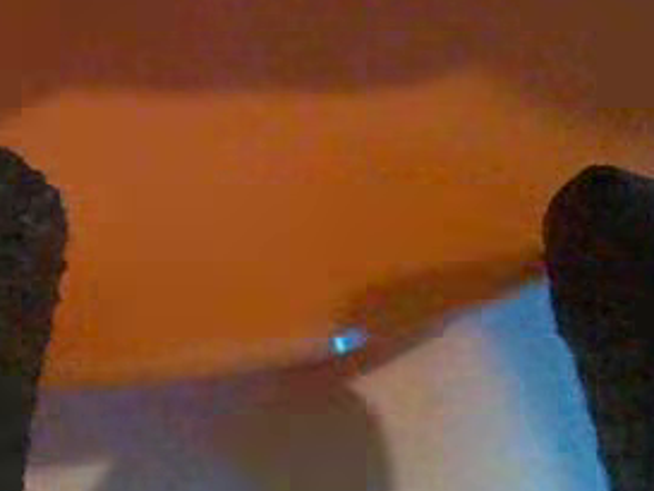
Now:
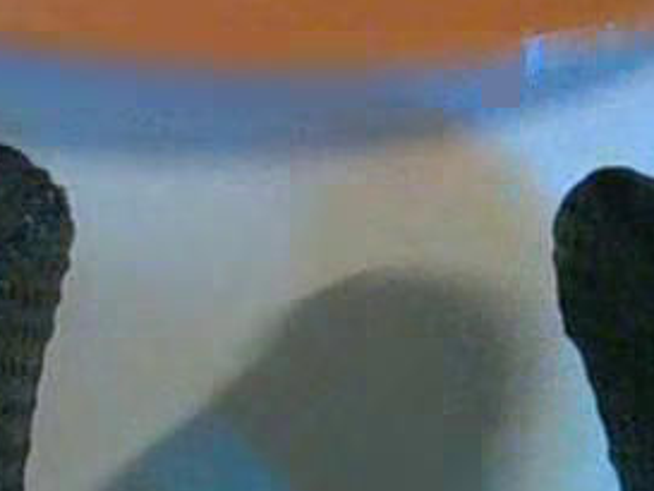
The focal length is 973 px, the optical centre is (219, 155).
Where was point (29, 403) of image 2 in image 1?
on the gripper
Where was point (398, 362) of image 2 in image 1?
out of view
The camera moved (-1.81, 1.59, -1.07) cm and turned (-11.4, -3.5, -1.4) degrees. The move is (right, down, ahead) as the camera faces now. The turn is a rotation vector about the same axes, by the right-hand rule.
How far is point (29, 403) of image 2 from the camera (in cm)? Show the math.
In image 1: it moves with the camera, so can't triangulate
Depth by eye ≈ 9.0 cm
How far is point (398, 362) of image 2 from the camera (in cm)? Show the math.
In image 1: out of view, so can't triangulate
Depth by eye ≈ 11.1 cm
